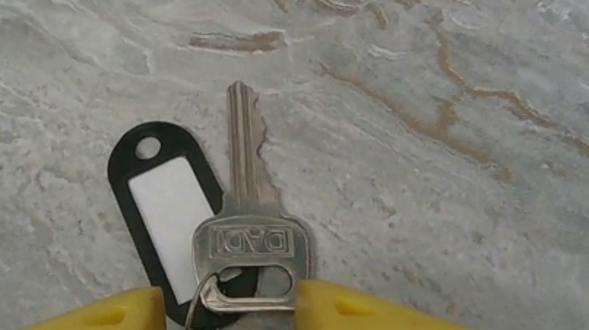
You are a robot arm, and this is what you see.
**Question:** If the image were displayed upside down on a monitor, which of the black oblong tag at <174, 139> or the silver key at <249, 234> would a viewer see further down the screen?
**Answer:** The black oblong tag.

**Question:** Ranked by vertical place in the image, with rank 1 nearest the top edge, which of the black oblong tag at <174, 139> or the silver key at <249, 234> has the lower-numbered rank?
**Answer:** The black oblong tag.

